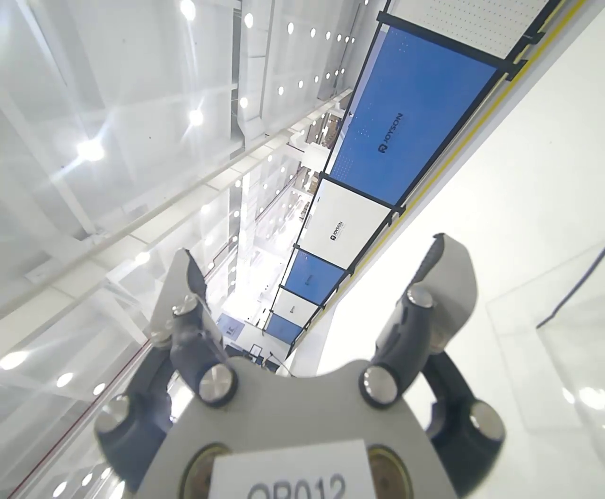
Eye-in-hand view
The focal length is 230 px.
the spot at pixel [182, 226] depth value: 707.1 cm.
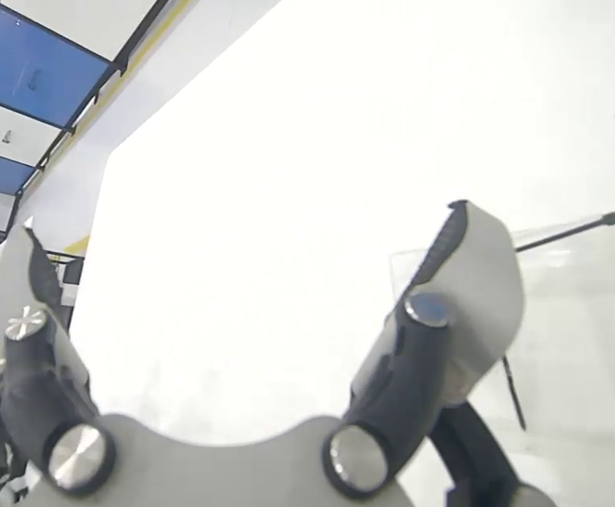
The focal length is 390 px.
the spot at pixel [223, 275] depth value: 40.2 cm.
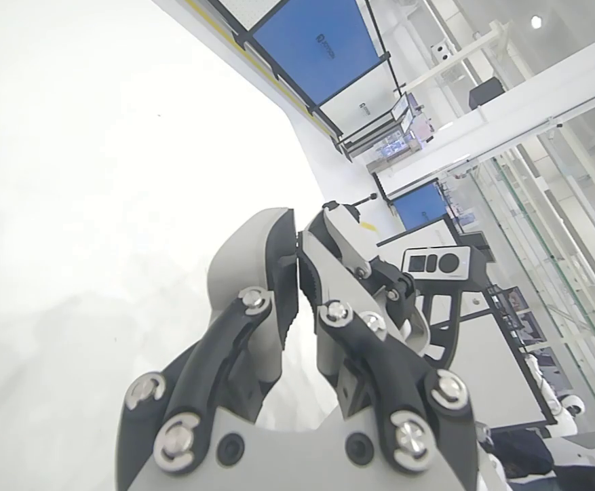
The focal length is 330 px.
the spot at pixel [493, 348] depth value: 98.5 cm.
